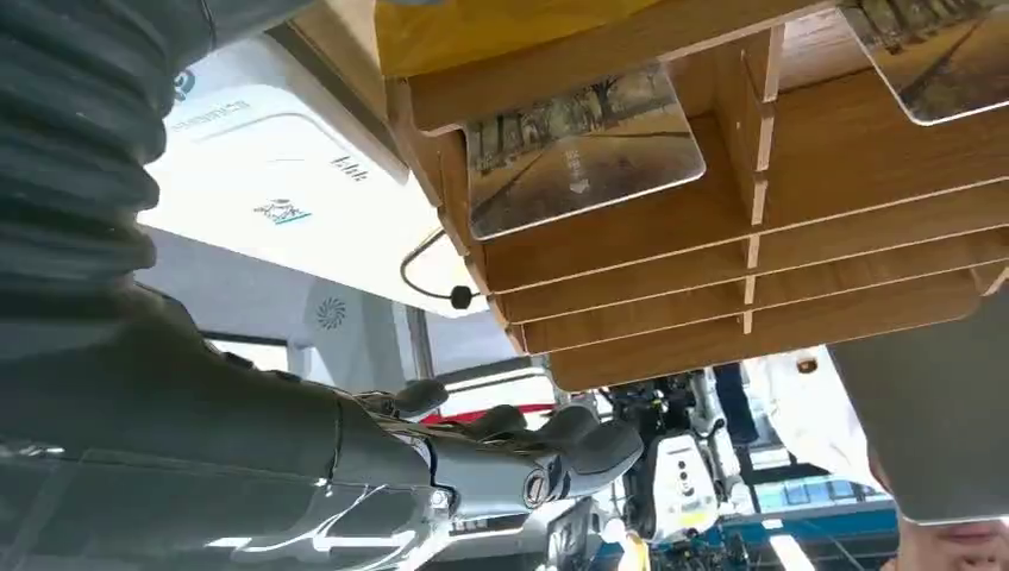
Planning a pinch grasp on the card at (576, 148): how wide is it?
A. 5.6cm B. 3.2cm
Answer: A
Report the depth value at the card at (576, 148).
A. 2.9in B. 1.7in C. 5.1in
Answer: C
